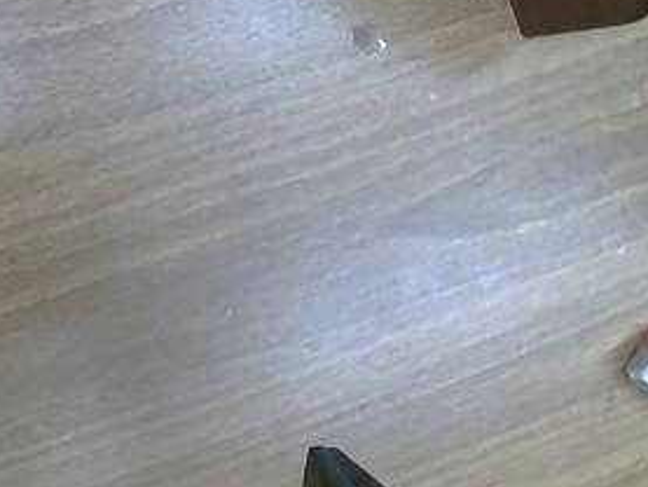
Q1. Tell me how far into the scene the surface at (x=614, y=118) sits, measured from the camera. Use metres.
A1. 0.322 metres

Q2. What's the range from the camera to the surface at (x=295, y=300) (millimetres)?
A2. 283 millimetres

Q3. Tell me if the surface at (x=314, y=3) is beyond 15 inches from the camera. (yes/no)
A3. no

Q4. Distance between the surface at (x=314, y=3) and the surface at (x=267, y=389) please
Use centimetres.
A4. 11.5 centimetres

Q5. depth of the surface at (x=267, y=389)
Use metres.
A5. 0.282 metres

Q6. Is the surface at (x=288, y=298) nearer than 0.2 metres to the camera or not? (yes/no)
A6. no

